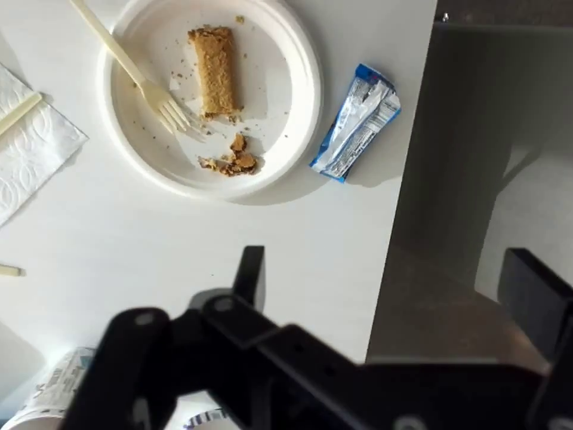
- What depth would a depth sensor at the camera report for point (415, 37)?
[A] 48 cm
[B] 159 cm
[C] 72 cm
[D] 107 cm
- [A]
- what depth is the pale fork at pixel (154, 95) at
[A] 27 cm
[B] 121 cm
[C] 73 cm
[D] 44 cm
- [D]
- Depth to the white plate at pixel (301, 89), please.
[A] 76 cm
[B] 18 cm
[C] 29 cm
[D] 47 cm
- [D]
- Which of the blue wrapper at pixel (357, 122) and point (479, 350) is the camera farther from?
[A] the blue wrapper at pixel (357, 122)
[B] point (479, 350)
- [B]
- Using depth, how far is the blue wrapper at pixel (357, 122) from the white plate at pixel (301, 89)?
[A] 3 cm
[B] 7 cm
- [B]
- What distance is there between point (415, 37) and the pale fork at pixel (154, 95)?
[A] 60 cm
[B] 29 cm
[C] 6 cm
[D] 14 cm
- [B]
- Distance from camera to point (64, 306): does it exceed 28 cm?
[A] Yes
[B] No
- [A]
